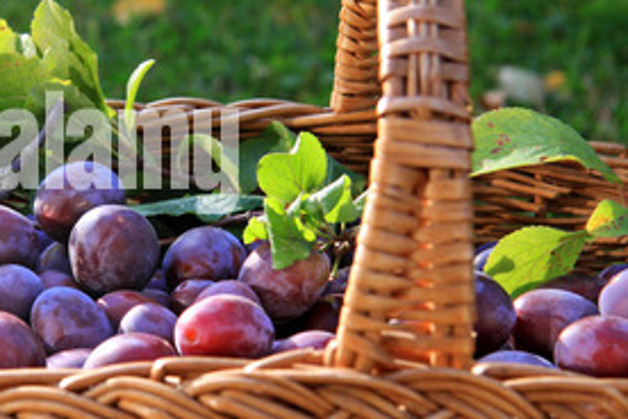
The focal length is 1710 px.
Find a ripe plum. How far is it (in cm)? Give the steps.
Pixel: (224, 329)
Edges: (176, 329), (274, 331)
Span in pixels = √((274 - 176)² + (331 - 329)²) = 98 px
Real span ≈ 3.8 cm
Depth = focal length × real span / span in pixels = 1710 × 3.8 / 98 = 66.3 cm
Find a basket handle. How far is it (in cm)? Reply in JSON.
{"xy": [410, 130], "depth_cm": 59.8}
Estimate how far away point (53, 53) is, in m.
0.802
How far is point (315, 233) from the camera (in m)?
0.711
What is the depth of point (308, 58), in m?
1.255
